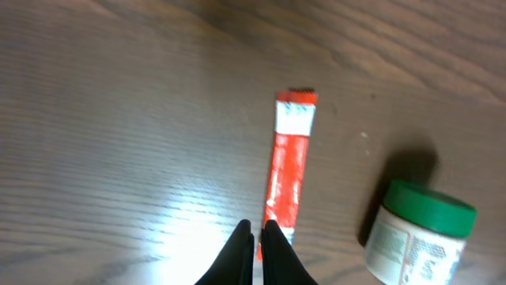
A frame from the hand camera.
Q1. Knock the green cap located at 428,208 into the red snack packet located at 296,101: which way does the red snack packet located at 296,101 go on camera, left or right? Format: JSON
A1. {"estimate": "left"}

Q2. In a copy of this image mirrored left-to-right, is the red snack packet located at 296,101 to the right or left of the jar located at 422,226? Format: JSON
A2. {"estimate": "right"}

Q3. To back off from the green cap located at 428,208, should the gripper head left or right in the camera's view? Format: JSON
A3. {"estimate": "left"}

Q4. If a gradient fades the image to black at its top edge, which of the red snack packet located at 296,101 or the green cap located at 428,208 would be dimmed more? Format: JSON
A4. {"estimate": "the red snack packet"}

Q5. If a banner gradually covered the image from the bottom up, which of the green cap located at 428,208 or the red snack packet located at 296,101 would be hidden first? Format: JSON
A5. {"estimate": "the green cap"}

